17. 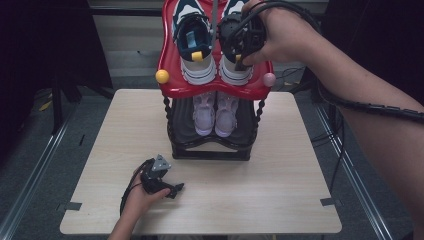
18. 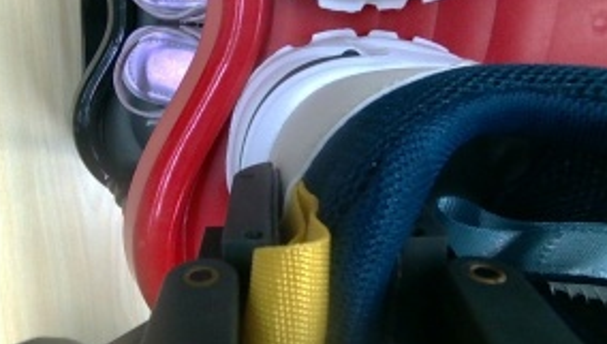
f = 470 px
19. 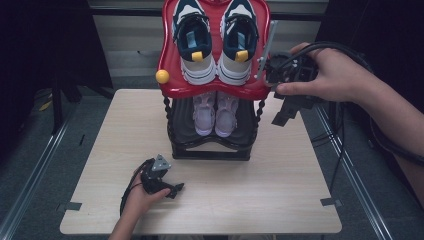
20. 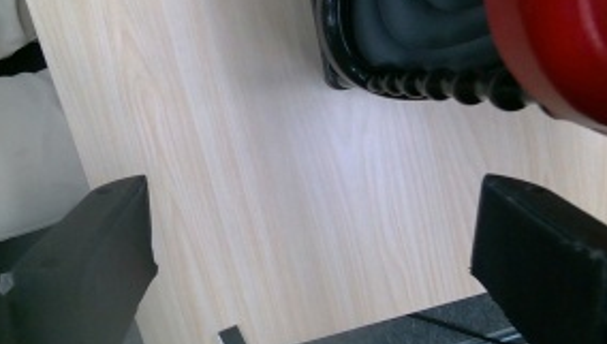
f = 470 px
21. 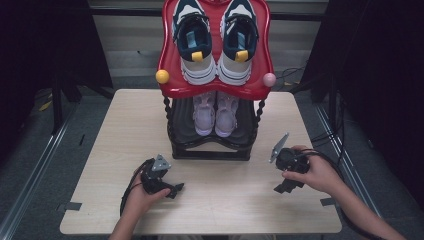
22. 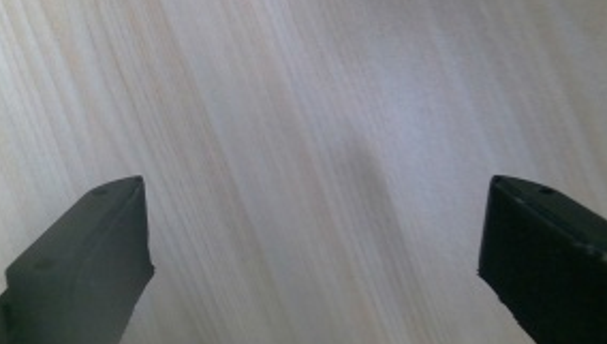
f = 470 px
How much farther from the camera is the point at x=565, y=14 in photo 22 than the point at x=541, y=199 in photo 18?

61 mm

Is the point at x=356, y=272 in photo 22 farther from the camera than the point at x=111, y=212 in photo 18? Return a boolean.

False

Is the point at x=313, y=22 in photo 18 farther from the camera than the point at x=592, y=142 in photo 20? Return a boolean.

False

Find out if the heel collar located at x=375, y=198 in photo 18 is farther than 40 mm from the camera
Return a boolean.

True

